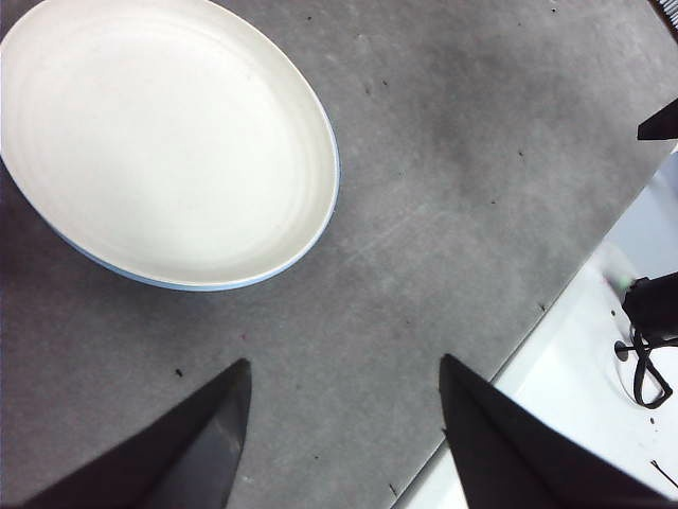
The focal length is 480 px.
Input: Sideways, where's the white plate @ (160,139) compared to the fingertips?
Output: left: 4.8 inches
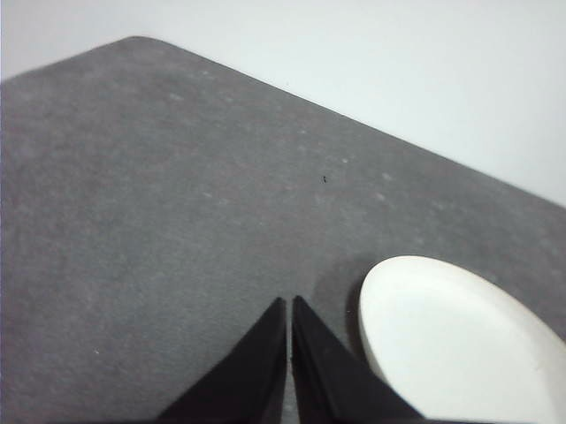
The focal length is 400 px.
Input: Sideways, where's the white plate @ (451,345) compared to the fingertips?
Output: right: 5.0 inches
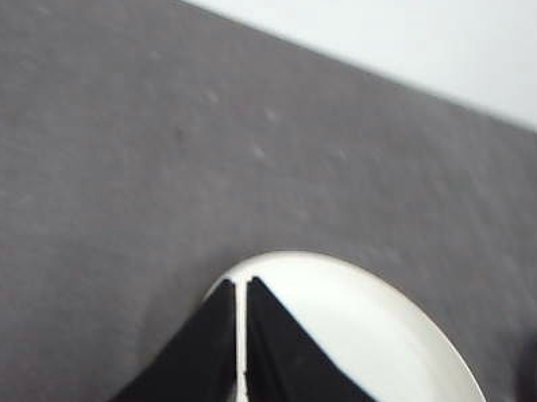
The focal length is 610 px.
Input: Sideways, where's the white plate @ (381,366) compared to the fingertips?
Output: right: 3.7 inches
